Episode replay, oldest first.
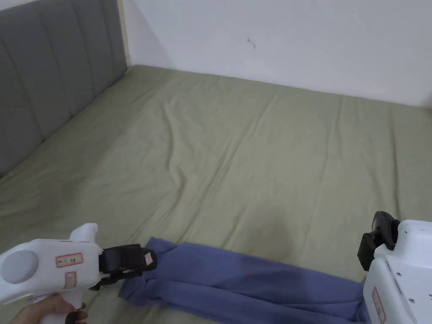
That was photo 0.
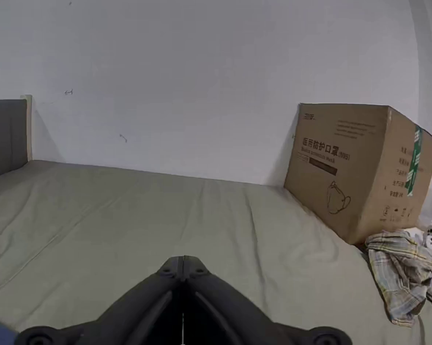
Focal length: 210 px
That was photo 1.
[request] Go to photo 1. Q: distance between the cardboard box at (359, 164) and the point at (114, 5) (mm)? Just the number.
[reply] 1332
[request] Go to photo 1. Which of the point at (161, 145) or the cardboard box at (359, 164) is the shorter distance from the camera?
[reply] cardboard box at (359, 164)
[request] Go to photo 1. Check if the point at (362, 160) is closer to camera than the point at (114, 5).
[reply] Yes.
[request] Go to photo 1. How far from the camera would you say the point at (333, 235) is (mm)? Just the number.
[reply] 683
